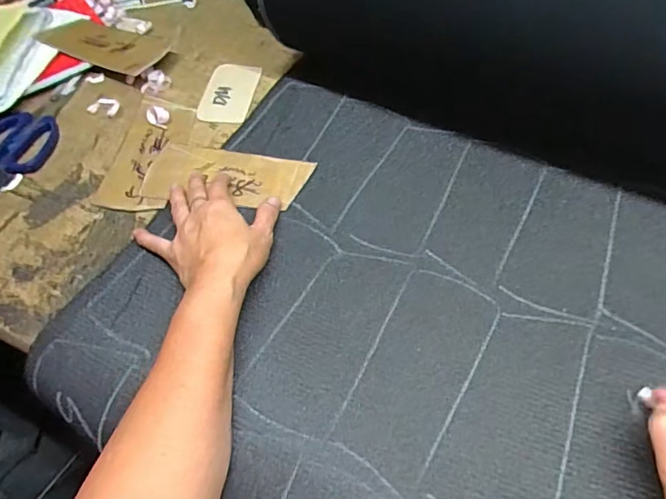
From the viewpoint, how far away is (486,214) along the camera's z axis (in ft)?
1.459

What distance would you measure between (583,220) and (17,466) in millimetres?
640

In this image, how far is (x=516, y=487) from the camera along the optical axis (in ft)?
1.046

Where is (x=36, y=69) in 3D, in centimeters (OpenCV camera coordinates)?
(-35.0, -21.3, 56.8)

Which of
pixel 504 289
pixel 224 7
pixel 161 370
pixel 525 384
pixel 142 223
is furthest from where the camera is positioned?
pixel 224 7

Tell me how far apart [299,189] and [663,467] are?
1.145 feet

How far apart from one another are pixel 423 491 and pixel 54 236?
38.0 centimetres

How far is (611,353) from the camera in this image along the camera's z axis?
0.363 m

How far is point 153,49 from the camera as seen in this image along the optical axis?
57.9 centimetres

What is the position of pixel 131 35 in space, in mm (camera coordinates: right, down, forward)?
(-249, -265, 594)

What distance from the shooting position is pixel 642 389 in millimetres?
348

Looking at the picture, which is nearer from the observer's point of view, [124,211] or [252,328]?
[252,328]

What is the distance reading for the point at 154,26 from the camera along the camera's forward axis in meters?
0.628

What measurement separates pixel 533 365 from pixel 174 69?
50.6 centimetres

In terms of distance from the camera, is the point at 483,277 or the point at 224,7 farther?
the point at 224,7

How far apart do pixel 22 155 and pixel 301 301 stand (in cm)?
34.3

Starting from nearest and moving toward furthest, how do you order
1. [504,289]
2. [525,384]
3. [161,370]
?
[161,370], [525,384], [504,289]

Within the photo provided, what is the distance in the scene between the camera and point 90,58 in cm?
56.6

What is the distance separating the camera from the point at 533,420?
13.49 inches

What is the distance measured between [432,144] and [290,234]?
17.9 centimetres

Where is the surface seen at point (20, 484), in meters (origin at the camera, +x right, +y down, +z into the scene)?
(-0.341, 0.258, 0.526)

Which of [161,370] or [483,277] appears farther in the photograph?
[483,277]

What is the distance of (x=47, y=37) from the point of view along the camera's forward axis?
1.899 ft
